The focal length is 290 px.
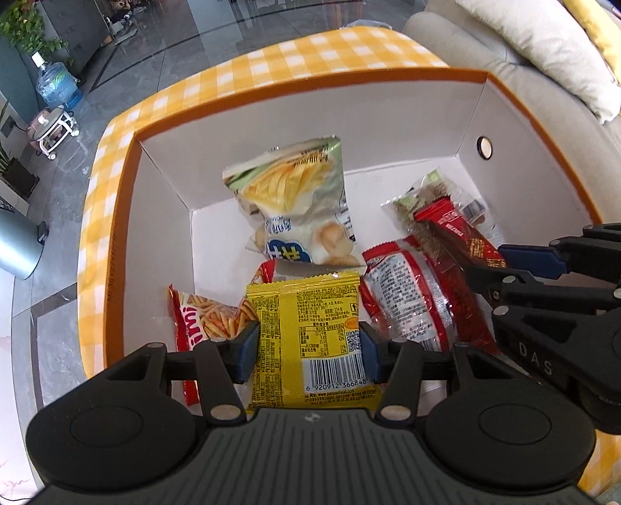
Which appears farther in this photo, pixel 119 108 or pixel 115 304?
pixel 119 108

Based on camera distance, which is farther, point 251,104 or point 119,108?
point 119,108

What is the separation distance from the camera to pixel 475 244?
0.535ft

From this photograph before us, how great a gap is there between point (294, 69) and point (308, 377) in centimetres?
41.0

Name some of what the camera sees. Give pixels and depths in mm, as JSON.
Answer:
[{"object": "yellow packet", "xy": [310, 342], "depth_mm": 137}, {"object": "yellow checked cloth", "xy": [294, 65], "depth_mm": 366}, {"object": "red-and-white packet", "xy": [403, 295], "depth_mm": 199}, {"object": "white box", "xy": [388, 131], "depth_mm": 229}, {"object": "pale green chip bag", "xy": [299, 205], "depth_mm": 189}]

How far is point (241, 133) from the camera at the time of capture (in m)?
0.199

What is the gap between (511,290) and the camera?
105 millimetres

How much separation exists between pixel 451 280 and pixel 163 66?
1826 mm

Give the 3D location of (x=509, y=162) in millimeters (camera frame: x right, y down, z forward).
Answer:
(169, -83, 196)

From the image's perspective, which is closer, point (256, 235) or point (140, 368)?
point (140, 368)

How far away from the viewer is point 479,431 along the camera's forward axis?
4.7cm

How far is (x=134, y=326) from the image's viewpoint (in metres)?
0.137

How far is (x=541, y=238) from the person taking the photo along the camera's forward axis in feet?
0.587

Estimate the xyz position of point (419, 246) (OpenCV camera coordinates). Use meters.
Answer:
(0.085, -0.011, 0.219)

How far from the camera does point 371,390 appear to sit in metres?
0.119

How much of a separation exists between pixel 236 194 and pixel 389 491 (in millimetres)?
211

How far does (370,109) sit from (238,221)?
0.151 metres

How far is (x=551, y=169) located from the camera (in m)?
0.148
